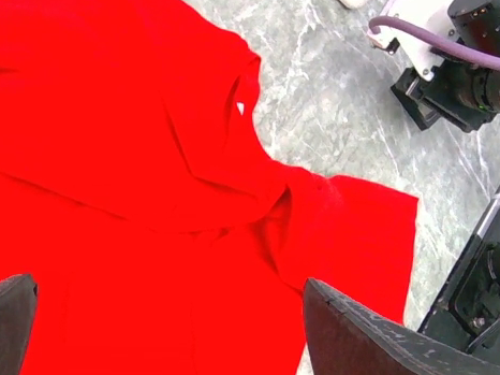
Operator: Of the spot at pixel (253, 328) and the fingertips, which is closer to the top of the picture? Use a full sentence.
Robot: The fingertips are nearer the top of the picture than the spot at pixel (253, 328).
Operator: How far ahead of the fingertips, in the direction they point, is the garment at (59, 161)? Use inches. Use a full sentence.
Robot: The along-axis distance from the fingertips to the garment at (59, 161) works out to 7.8 inches.
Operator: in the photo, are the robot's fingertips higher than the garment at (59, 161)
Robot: No.
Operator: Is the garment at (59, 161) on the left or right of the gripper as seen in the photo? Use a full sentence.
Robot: To line up with the garment at (59, 161), the gripper must shift left.
